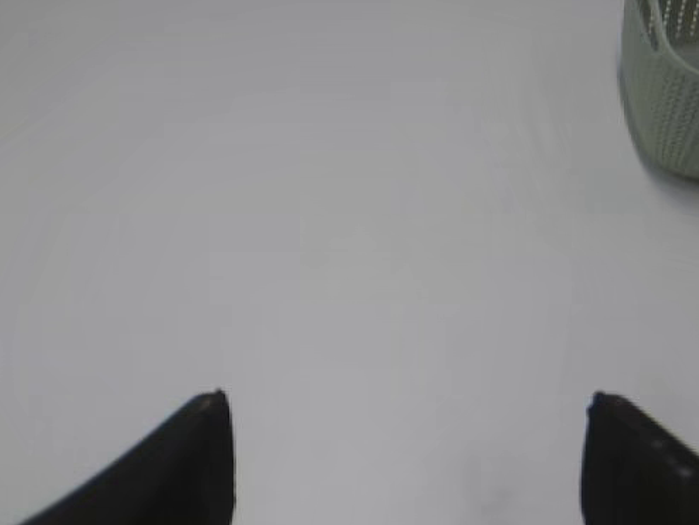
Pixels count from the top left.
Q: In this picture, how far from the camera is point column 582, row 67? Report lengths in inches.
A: 19.7 inches
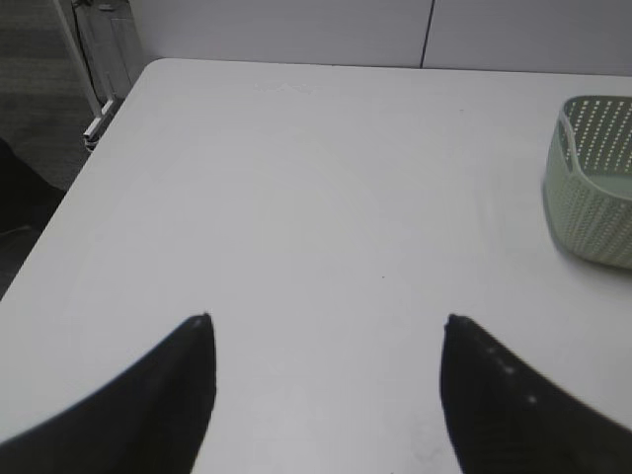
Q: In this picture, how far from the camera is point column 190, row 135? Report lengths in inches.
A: 22.9 inches
